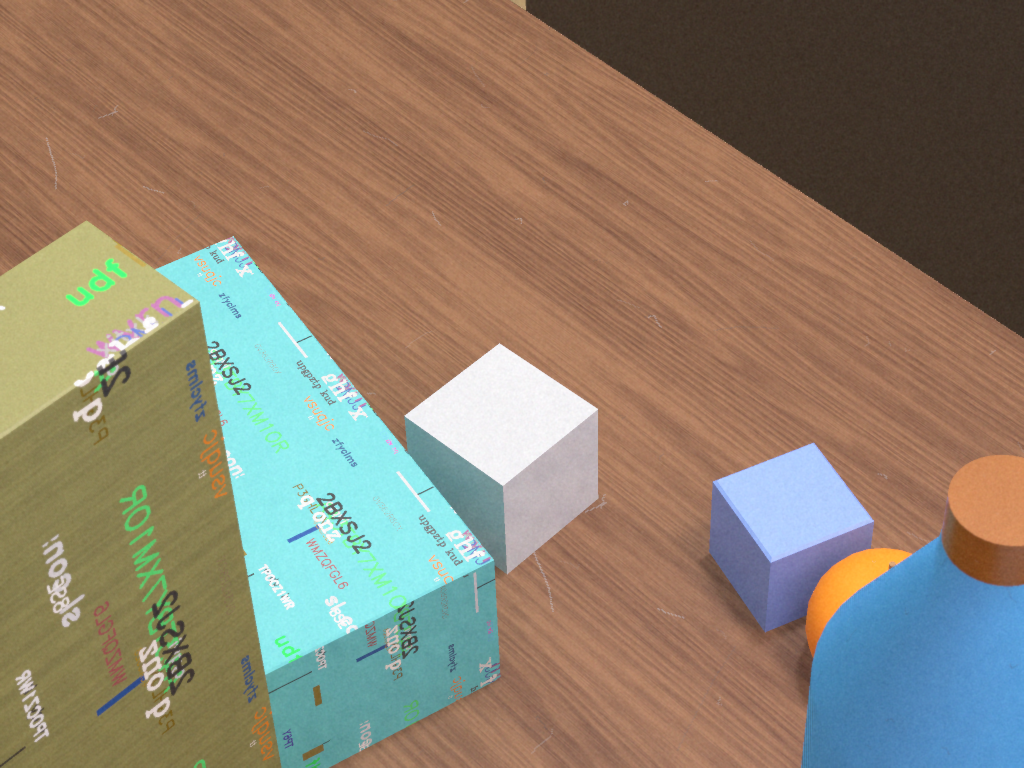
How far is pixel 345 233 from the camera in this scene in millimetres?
1117

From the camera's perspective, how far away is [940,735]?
608 mm

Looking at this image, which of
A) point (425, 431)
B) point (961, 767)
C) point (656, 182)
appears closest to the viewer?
point (961, 767)

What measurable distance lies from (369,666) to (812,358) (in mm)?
281

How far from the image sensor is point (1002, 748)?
605 mm

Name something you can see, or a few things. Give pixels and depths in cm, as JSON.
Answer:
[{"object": "block", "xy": [784, 531], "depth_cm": 92.2}]

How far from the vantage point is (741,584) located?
952 mm

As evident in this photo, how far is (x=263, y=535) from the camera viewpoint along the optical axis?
0.891 m

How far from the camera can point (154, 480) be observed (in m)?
0.693

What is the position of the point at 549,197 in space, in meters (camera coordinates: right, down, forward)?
(0.018, -0.090, 1.130)

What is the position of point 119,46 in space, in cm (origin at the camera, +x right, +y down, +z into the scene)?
(-20.4, -17.6, 122.0)

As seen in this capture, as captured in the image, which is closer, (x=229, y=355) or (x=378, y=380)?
(x=229, y=355)

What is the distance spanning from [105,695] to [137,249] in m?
0.419

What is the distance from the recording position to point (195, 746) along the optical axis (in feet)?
2.574

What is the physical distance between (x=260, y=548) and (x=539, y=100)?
375mm

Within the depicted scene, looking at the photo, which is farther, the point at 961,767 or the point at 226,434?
the point at 226,434

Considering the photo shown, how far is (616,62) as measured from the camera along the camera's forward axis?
5.286ft
